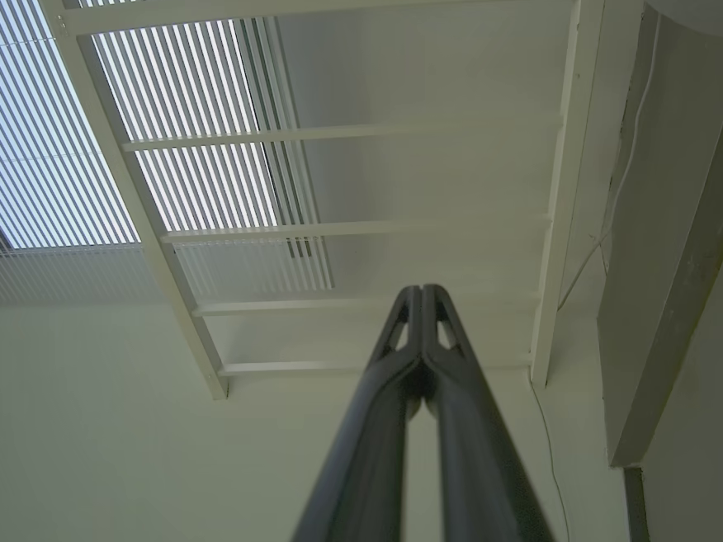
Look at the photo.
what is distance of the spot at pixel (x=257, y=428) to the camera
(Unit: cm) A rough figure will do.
roughly 108 cm
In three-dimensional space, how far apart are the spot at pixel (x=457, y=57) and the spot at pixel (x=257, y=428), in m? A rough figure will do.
roughly 1.02 m
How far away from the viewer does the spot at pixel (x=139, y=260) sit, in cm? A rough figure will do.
roughly 126 cm
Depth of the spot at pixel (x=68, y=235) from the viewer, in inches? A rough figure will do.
roughly 51 in
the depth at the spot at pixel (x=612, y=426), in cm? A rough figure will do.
roughly 89 cm
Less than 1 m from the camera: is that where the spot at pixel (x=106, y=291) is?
no
